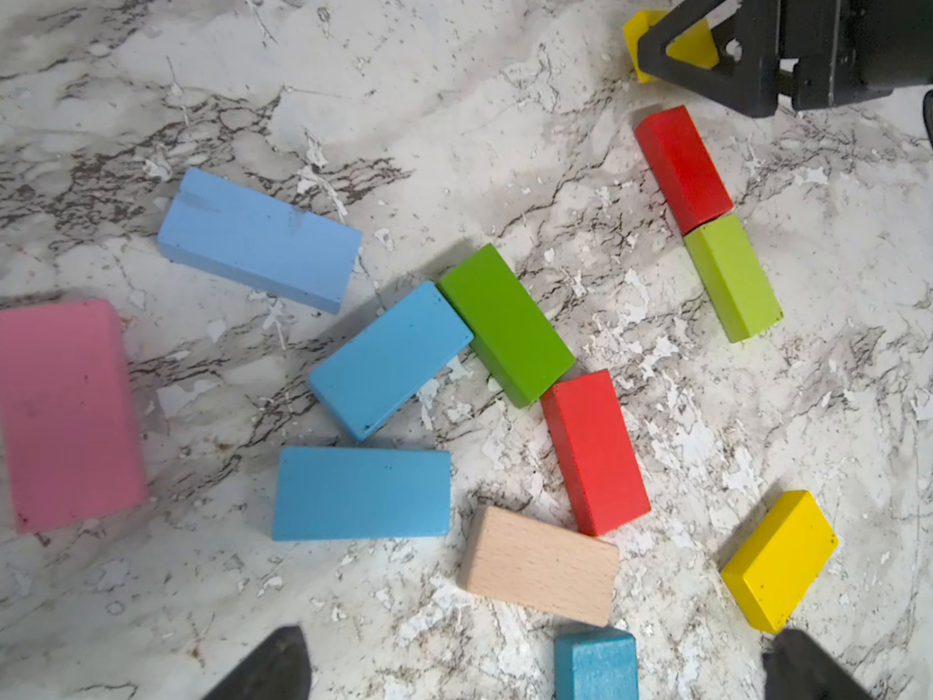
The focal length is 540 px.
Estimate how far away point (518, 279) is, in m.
0.227
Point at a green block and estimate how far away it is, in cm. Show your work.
Position in the image: (518, 344)
Edge pixels: (460, 264), (548, 386)
Size in the image = √((548 - 460)² + (386 - 264)²) = 150 px
True size ≈ 5.9 cm
Depth = focal length · true size / size in the image = 540 · 5.9 / 150 = 21.2 cm
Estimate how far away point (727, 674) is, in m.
0.246
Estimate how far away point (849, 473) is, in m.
0.306
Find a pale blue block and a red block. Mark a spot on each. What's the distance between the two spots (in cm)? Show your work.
Pale blue block: pixel (233, 234), depth ≈ 18.6 cm
Red block: pixel (583, 411), depth ≈ 22.7 cm
Offset across the image ≈ 13.9 cm
Depth offset = 22.7 - 18.6 = 4.1 cm
Total distance = √(offset across the image² + depth offset²) = √(13.9² + 4.1²) = 14.5 cm
